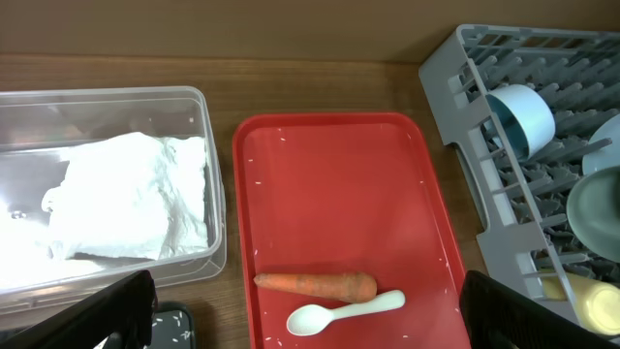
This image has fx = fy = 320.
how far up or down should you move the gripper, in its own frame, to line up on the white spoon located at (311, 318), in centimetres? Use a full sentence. The TCP, moving up or down in the tool frame to center on the white spoon located at (311, 318), needs to go 24.2 cm down.
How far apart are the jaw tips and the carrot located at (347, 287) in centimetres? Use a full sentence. The carrot located at (347, 287) sits 29.4 cm from the gripper's fingertips.
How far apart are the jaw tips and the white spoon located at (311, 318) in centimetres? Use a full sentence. The white spoon located at (311, 318) sits 30.6 cm from the gripper's fingertips.
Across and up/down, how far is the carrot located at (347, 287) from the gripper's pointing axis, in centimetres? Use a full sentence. The sideways and vertical offset from the gripper's axis to the carrot located at (347, 287) is 4.3 cm right and 20.8 cm down.
